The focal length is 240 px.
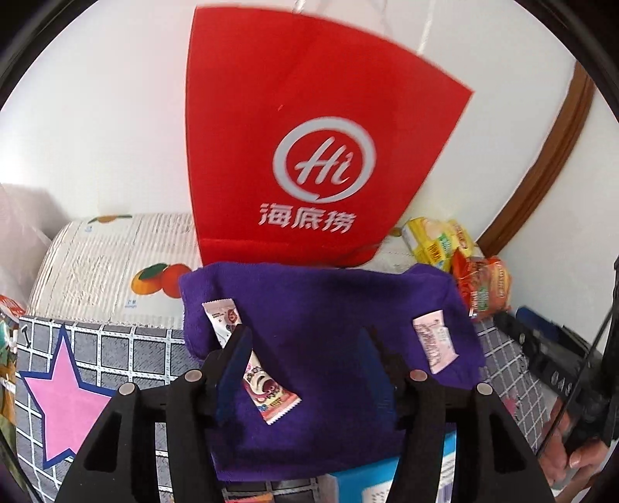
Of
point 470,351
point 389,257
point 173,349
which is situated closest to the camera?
point 173,349

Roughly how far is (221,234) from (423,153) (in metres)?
0.213

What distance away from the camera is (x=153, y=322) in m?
0.212

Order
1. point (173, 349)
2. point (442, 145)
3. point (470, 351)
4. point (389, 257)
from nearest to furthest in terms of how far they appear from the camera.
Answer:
1. point (442, 145)
2. point (173, 349)
3. point (470, 351)
4. point (389, 257)

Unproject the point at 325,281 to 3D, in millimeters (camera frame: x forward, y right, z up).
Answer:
(266, 22, -14)

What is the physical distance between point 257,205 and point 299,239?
0.064 meters

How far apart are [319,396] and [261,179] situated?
20.8cm

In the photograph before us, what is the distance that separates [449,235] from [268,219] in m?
0.309

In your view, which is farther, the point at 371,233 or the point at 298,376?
the point at 371,233

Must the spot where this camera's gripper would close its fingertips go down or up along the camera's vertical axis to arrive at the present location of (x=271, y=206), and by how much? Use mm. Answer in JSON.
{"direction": "up", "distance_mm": 92}

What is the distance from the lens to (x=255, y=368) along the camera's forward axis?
190 millimetres

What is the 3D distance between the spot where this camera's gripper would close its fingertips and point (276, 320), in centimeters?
12.2

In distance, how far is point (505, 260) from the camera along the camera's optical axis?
1.633 ft

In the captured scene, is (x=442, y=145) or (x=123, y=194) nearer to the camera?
(x=442, y=145)

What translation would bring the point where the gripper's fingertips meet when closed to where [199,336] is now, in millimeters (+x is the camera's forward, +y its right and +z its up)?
(55, -92, -24)

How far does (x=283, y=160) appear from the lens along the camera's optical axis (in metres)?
0.173

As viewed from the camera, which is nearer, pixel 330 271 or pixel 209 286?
pixel 209 286

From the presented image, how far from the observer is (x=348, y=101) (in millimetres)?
135

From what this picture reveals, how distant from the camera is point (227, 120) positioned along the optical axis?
5.40 inches

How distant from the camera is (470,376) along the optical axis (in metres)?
0.234

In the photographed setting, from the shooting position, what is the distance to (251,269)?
0.798 feet

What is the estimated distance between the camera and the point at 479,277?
30.1cm

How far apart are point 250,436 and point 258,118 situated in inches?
10.16

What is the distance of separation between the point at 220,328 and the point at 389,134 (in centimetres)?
21.7

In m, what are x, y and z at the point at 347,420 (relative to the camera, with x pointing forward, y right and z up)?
(0.199, 0.041, -0.150)

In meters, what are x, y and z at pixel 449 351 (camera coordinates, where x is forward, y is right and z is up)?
(0.262, 0.192, -0.110)

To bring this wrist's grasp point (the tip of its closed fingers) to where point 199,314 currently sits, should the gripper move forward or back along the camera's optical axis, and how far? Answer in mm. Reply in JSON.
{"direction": "forward", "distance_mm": 67}
